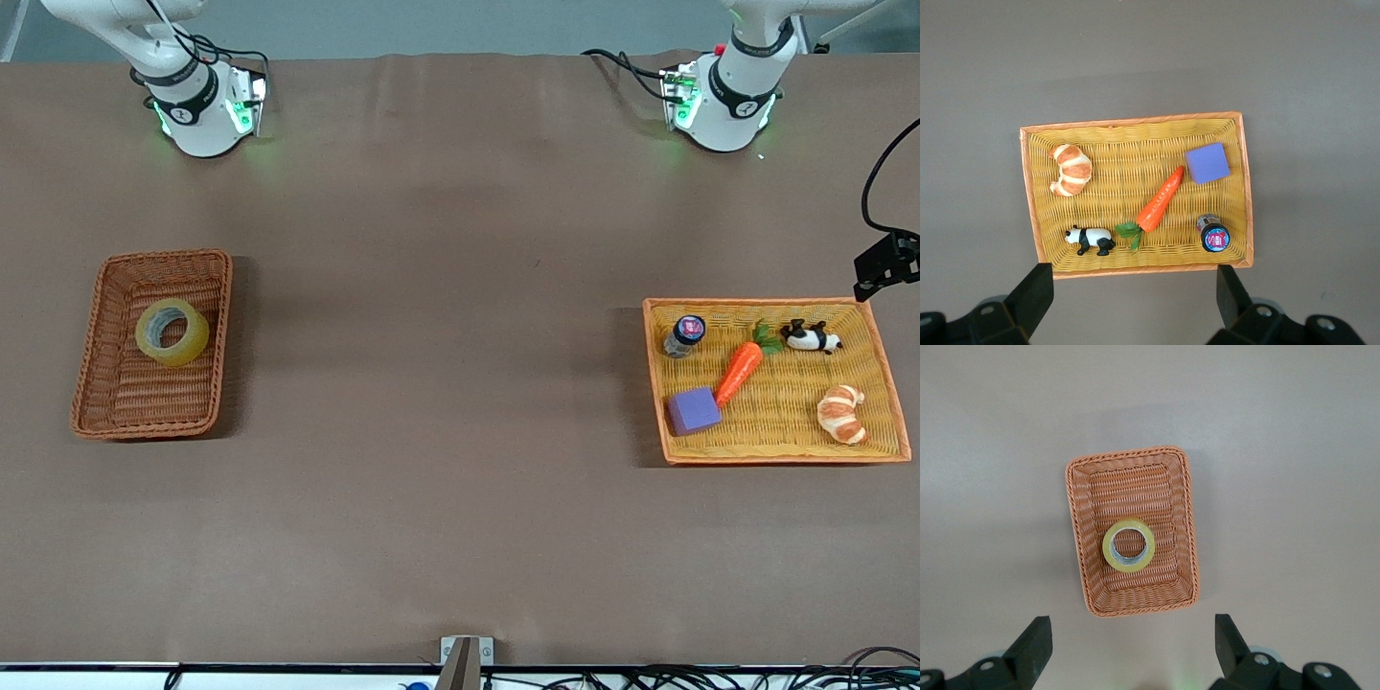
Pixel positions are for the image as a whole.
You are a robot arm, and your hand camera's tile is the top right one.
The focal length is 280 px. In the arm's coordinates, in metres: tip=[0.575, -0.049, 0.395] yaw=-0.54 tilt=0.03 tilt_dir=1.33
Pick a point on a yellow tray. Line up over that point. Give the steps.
Yellow tray: at (1136, 120)
Going straight down, the gripper lands at: (1149, 195)
Gap right in the picture ≈ -0.018 m
Gap up in the picture ≈ 0.139 m
Picture right, in the arm's axes = (cos(yaw), sin(yaw)) = (cos(-0.54), sin(-0.54)) = (0.858, -0.514)
Picture up, in the arm's axes = (-sin(yaw), cos(yaw)) = (0.514, 0.858)
Move = gap right × picture right + gap up × picture up = -0.018 × (0.858, -0.514) + 0.139 × (0.514, 0.858) = (0.056, 0.129) m
Target = tip + move = (0.575, -0.049) + (0.056, 0.129) = (0.631, 0.080) m
Length of the move = √(0.056² + 0.129²) = 0.141 m
Lined up already (within 0.02 m)? 0.141 ≥ 0.02, so no
